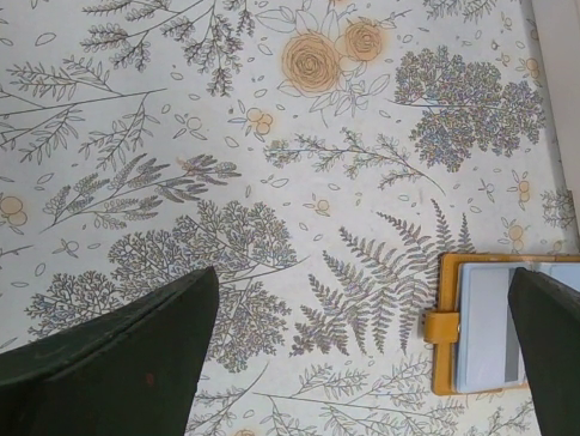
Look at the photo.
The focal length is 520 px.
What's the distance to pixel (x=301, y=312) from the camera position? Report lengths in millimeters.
339 mm.
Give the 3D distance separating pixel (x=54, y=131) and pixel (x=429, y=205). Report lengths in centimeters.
23.7 cm.
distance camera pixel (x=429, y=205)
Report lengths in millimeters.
358 mm.
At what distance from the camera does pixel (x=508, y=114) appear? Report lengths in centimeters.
37.2 cm.
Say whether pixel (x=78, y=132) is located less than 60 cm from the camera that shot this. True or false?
True.
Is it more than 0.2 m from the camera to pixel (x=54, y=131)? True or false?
True.
